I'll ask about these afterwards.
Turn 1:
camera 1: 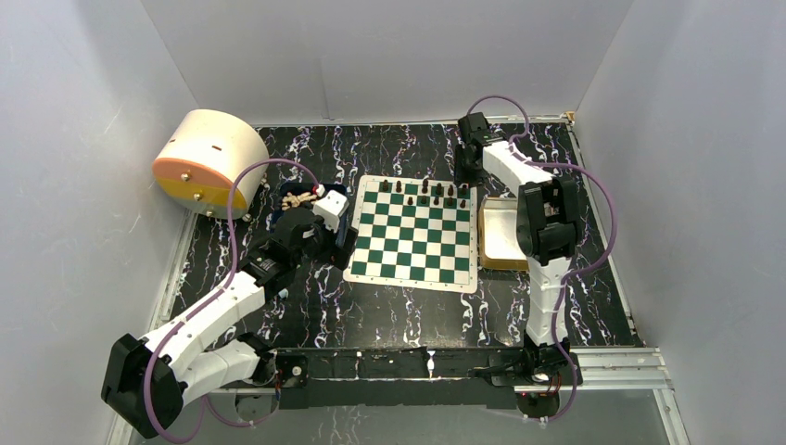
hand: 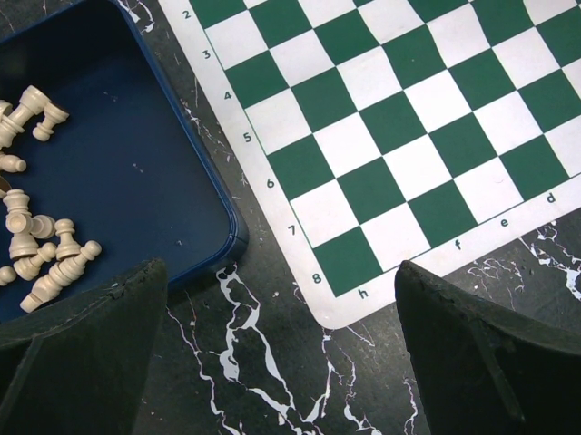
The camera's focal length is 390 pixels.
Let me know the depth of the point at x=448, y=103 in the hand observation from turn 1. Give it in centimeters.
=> 28.4 centimeters
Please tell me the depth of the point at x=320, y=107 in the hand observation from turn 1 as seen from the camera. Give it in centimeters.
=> 28.6 centimeters
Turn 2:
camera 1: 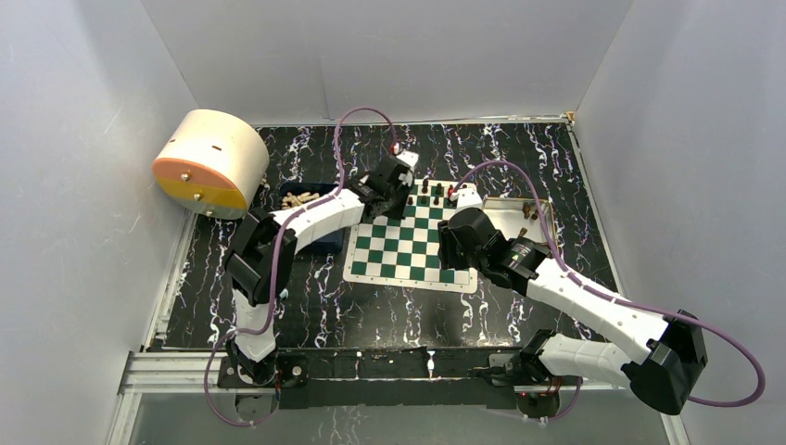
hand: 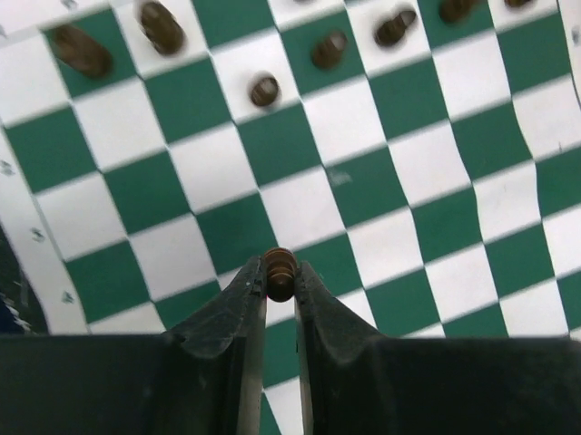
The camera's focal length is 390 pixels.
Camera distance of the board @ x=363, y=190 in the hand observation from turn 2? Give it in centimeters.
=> 21.5 centimeters
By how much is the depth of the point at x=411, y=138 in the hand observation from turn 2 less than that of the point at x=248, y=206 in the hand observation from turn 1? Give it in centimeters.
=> 6.5 centimeters
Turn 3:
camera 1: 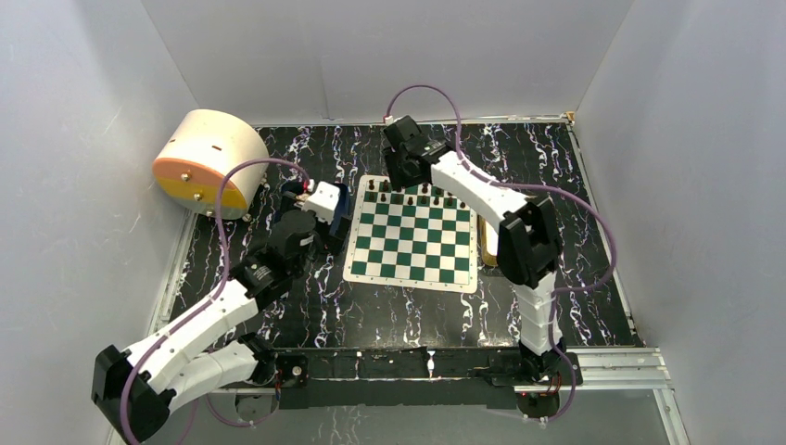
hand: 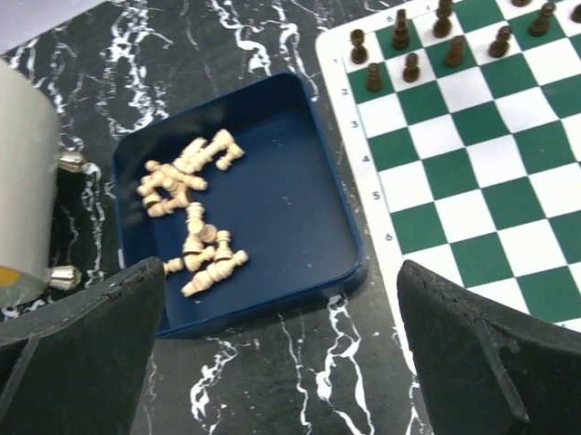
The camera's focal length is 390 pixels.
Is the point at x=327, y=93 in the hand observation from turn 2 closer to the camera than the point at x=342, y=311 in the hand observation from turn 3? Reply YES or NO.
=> YES
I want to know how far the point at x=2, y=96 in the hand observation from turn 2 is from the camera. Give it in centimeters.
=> 19.3 centimeters
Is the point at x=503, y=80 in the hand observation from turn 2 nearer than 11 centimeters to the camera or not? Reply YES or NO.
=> NO
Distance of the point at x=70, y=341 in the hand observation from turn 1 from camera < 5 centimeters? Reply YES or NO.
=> NO
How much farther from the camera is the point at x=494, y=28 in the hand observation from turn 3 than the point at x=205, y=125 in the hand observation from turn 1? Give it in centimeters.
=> 6.8 centimeters
